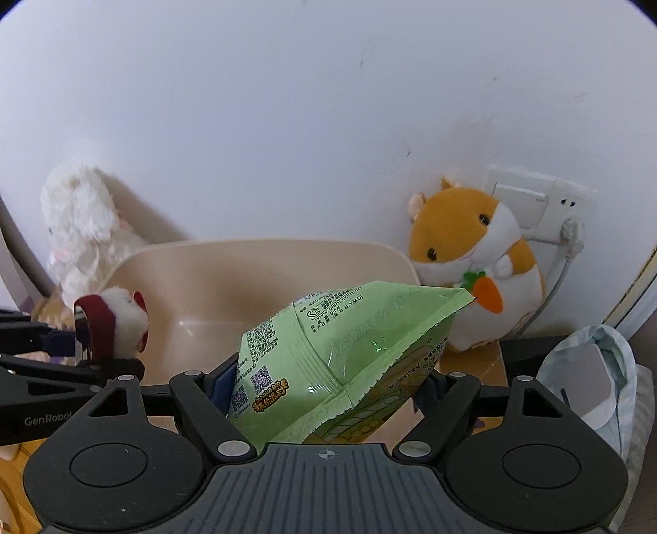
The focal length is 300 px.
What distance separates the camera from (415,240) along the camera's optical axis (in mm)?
279

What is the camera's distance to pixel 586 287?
35.8cm

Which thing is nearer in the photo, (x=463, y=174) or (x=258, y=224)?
(x=463, y=174)

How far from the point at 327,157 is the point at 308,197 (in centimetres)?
5.1

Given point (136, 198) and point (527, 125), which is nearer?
point (527, 125)

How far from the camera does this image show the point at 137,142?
10.42 inches

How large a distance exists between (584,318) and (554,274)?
0.573 feet

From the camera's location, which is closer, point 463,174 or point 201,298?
point 463,174

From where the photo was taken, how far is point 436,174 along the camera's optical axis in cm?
27.8

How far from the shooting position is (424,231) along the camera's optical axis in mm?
268

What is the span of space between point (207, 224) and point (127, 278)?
119mm

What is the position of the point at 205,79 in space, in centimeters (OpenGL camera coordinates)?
(-11.2, 19.4, -22.0)

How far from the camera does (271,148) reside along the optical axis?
0.28m

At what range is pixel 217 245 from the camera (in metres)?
0.27

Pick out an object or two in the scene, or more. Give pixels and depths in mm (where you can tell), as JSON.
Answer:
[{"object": "light-green snack bag", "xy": [341, 341]}, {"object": "orange hamster plush", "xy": [472, 255], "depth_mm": 239}, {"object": "socket", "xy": [534, 201], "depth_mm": 275}, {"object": "tissue pack", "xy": [596, 382]}, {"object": "clip", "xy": [103, 325]}]

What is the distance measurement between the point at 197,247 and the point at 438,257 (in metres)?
0.22

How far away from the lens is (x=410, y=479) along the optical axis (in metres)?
0.05

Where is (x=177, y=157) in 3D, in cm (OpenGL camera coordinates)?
(-16.0, 14.3, -28.2)
